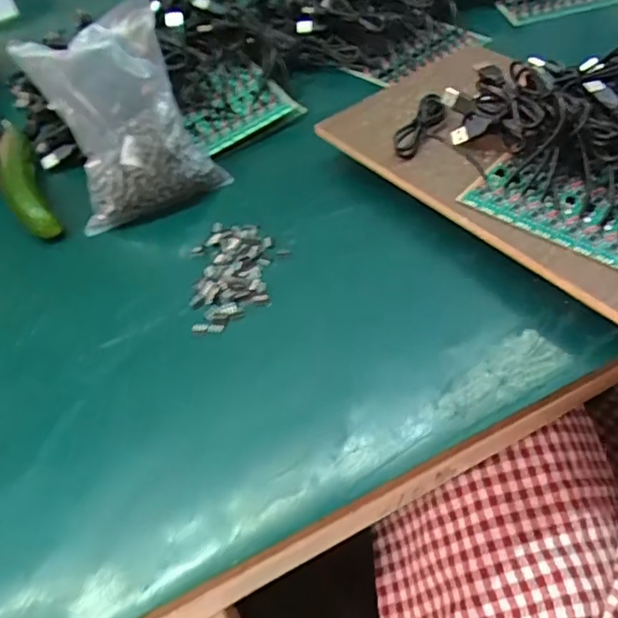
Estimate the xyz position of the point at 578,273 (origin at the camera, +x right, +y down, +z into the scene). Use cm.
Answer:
(16.6, -2.2, 35.2)

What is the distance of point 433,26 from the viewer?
0.615 metres

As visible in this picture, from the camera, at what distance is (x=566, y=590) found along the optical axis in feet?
1.124

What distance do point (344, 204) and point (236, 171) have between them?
11.1cm

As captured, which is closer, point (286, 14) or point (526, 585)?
point (526, 585)

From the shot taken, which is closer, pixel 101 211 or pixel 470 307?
pixel 470 307

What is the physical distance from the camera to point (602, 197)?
15.30 inches

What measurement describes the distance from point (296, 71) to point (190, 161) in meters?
0.192

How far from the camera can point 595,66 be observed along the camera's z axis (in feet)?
1.398

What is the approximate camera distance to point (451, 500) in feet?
1.279

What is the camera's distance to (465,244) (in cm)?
40.0

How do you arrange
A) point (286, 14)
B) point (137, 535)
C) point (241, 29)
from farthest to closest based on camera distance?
1. point (286, 14)
2. point (241, 29)
3. point (137, 535)

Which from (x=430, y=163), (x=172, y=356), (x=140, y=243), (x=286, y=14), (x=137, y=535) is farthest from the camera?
(x=286, y=14)

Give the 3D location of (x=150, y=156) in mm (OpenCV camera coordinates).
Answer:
(-129, -124, 464)

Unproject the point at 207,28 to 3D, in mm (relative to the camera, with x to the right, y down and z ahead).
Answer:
(-98, -271, 544)

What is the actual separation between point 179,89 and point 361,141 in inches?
7.29

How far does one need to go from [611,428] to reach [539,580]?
0.189m

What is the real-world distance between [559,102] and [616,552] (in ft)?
0.980

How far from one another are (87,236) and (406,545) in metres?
0.348

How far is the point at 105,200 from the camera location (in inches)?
18.50

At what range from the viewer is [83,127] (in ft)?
1.540

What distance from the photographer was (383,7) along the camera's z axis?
0.605 m

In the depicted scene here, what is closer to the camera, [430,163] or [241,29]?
[430,163]
